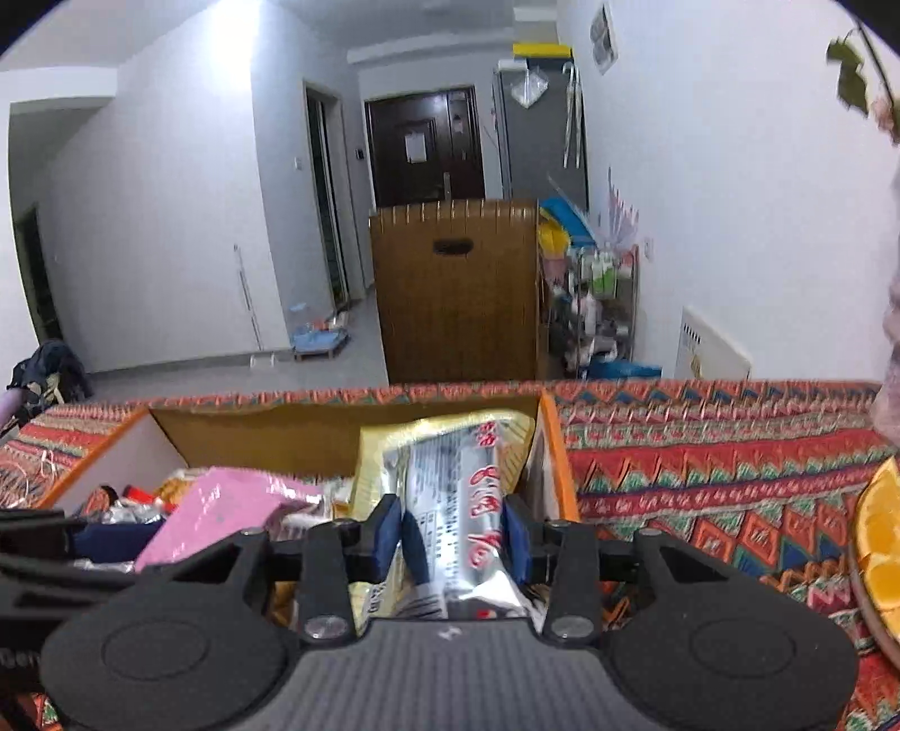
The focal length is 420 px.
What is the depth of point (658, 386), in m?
0.38
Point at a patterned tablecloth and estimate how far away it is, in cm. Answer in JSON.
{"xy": [703, 450], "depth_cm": 28.3}
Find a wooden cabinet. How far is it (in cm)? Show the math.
Location: (456, 293)
Edges: (376, 296), (538, 287)
Size in pixels = √((538 - 376)² + (296 - 287)²) = 162 px
Physical size ≈ 37.4 cm
Distance = focal length × physical size / size in pixels = 420 × 37.4 / 162 = 97.0 cm
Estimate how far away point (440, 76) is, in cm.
330.5
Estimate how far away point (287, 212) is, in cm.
247.0
